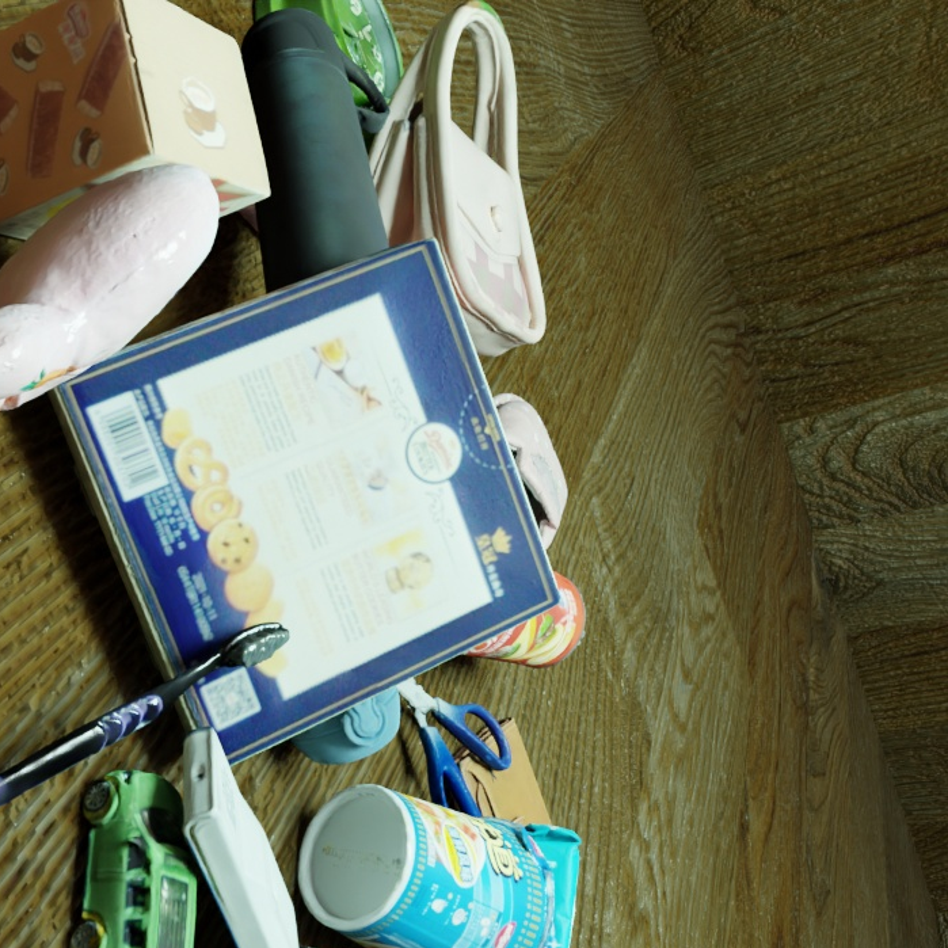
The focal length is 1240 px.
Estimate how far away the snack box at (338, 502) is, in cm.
55.3
